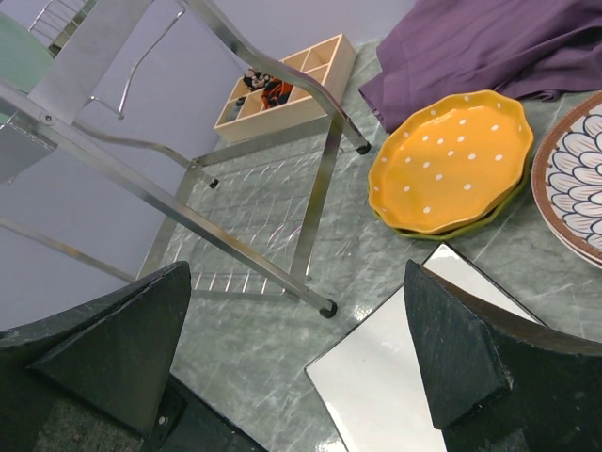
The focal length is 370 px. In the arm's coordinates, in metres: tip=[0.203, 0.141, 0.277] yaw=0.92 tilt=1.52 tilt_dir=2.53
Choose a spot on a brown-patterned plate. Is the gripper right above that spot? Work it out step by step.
Brown-patterned plate: pixel (567, 165)
Going straight down, the gripper lands at: (487, 391)
Offset right in the picture ≈ 0.131 m
Offset up in the picture ≈ 0.181 m
Picture right, in the arm's axes = (cos(yaw), sin(yaw)) = (cos(0.92), sin(0.92)) = (0.606, 0.796)
Picture up, in the arm's axes = (-sin(yaw), cos(yaw)) = (-0.796, 0.606)
Move = offset right × picture right + offset up × picture up = 0.131 × (0.606, 0.796) + 0.181 × (-0.796, 0.606) = (-0.065, 0.214) m
Goal = tip + move = (0.203, 0.141) + (-0.065, 0.214) = (0.138, 0.355) m
Distance to move = √((-0.065)² + 0.214²) = 0.224 m
Lined up (within 0.02 m)? 0.224 ≥ 0.02, so no
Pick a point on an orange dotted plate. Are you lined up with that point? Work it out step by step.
Orange dotted plate: pixel (450, 164)
Going straight down, the gripper lands at: (487, 391)
Offset right in the picture ≈ 0.029 m (measured in the arm's xy plane; from this camera angle, the point appears left of the landing spot)
Offset up in the picture ≈ 0.242 m
Picture right, in the arm's axes = (cos(yaw), sin(yaw)) = (cos(0.92), sin(0.92)) = (0.606, 0.796)
Picture up, in the arm's axes = (-sin(yaw), cos(yaw)) = (-0.796, 0.606)
Move = offset right × picture right + offset up × picture up = 0.029 × (0.606, 0.796) + 0.242 × (-0.796, 0.606) = (-0.175, 0.170) m
Goal = tip + move = (0.203, 0.141) + (-0.175, 0.170) = (0.028, 0.311) m
Distance to move = √((-0.175)² + 0.170²) = 0.244 m
Lined up (within 0.02 m)? 0.244 ≥ 0.02, so no
